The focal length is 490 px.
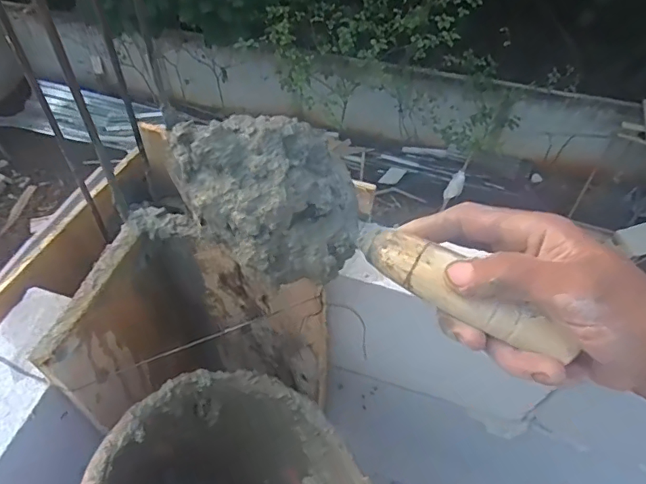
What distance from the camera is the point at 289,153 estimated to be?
1.026 ft

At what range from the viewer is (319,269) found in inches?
12.19

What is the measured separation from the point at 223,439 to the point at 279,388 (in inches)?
3.05

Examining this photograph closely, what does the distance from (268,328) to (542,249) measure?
338 millimetres

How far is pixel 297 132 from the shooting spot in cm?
32.0

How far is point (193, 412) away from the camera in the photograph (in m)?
0.437

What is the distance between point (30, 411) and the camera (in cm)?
38.1

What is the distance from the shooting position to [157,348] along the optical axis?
51.5 centimetres

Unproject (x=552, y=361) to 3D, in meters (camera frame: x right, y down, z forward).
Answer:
(0.118, 0.062, 0.256)

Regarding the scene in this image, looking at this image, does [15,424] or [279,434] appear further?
[279,434]

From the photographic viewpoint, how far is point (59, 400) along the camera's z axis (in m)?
0.411

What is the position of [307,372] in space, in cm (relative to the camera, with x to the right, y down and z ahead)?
(-1.9, 15.7, 59.2)

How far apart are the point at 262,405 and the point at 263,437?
4.0 cm

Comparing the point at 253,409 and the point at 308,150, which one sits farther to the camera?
the point at 253,409

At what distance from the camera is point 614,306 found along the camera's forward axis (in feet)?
0.743

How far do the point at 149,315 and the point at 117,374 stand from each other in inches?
2.37

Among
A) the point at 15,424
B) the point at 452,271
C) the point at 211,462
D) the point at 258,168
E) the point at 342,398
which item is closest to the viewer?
the point at 452,271

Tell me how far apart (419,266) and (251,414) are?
0.271 metres

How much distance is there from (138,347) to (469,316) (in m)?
0.335

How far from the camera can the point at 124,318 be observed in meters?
0.438

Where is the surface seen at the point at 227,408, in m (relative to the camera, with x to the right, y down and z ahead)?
(-0.088, 0.154, 0.456)

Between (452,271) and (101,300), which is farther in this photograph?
(101,300)

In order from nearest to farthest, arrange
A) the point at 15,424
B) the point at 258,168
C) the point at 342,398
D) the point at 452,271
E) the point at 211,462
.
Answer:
the point at 452,271, the point at 258,168, the point at 15,424, the point at 211,462, the point at 342,398
